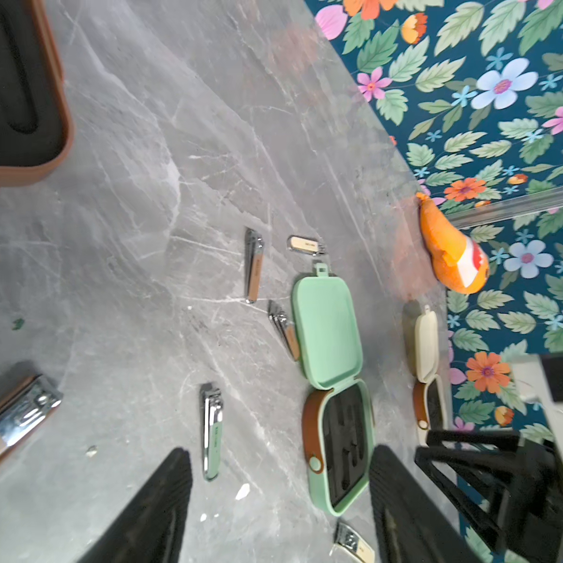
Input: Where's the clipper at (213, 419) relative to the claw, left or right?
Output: left
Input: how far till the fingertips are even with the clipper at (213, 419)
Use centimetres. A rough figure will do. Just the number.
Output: 9
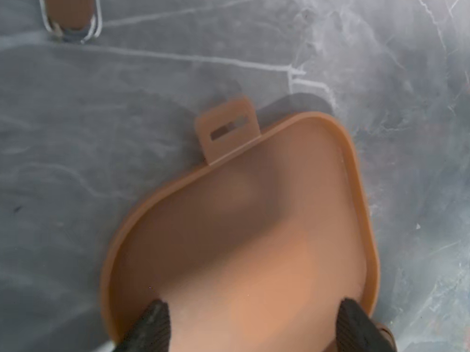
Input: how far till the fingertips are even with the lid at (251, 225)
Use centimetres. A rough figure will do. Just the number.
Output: 3
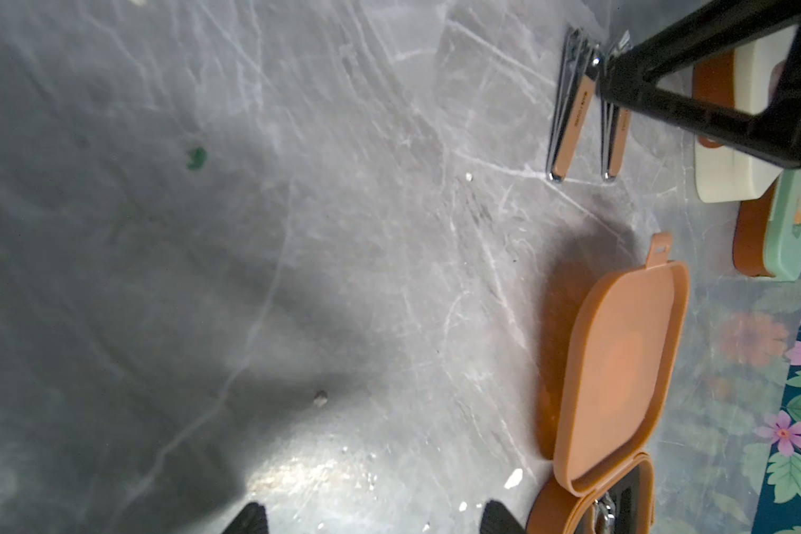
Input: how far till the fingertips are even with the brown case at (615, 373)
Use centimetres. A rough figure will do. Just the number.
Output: 9
